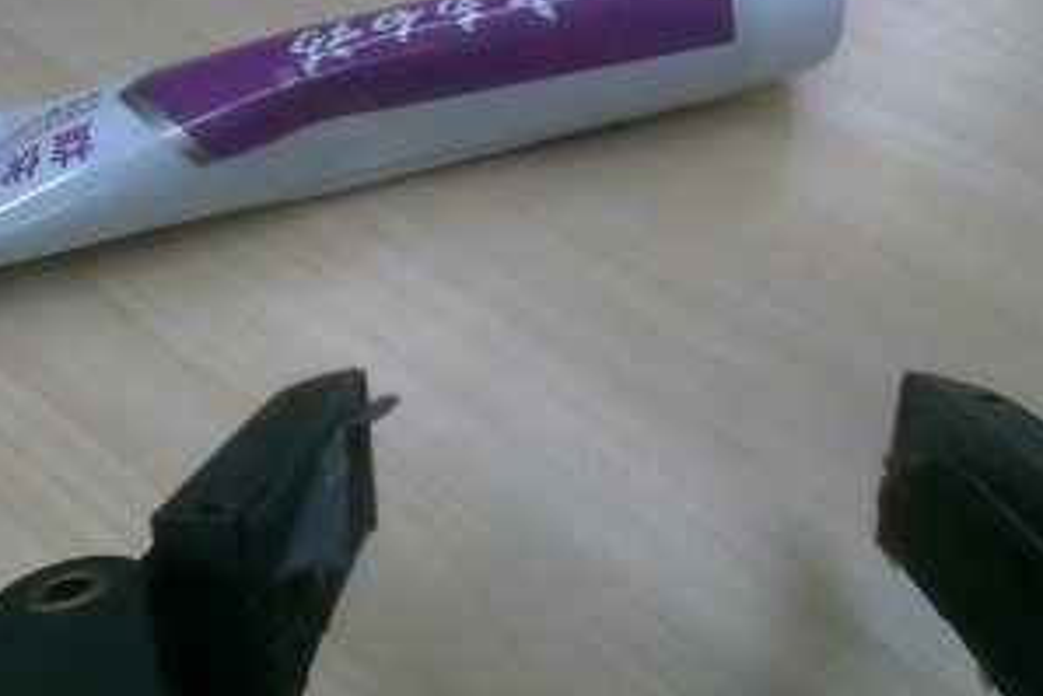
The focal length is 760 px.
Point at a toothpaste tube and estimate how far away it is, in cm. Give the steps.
Location: (372, 96)
Edges: (303, 28), (341, 188)
Span in the image = √((341 - 303)² + (188 - 28)²) = 164 px
Real span ≈ 2.9 cm
Distance from the camera = focal length · real span / span in the image = 760 · 2.9 / 164 = 13.4 cm
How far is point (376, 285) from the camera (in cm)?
15.0
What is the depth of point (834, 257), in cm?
14.8
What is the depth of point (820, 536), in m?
0.125
